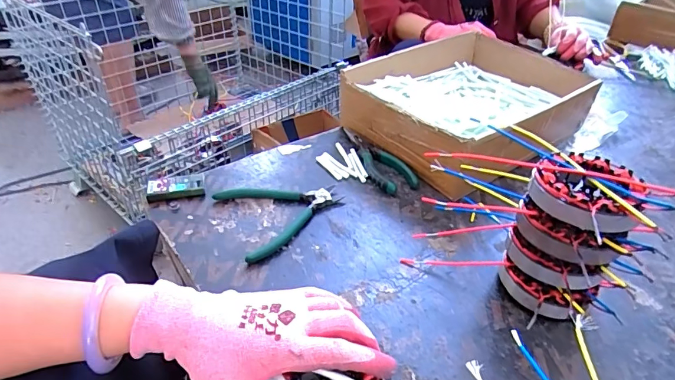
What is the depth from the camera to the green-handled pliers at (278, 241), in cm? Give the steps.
Opposite edges: (213, 198), (341, 198)
Physical size parallel to the image plane ≈ 15.2 cm
Apparent size = 341 - 213 = 128 px
Focal length ≈ 430 px
Depth = focal length · physical size / apparent size = 430 · 15.2 / 128 = 51.1 cm
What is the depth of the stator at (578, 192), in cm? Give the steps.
Opposite edges: (533, 200), (637, 219)
Physical size parallel to the image plane ≈ 8.8 cm
Apparent size = √((637 - 533)² + (219 - 200)²) = 106 px
Depth = focal length · physical size / apparent size = 430 · 8.8 / 106 = 35.7 cm
